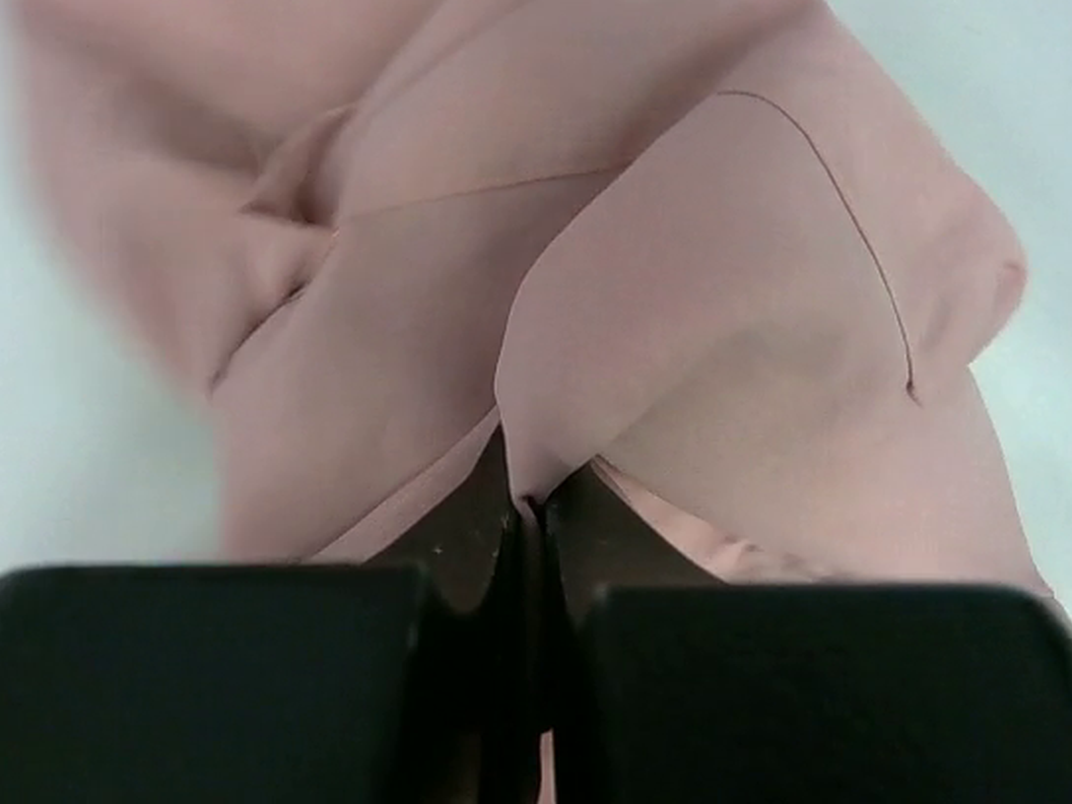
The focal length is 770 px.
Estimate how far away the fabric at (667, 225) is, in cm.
19.6
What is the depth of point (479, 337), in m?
0.182
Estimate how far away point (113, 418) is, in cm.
20.3
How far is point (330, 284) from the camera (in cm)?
18.6
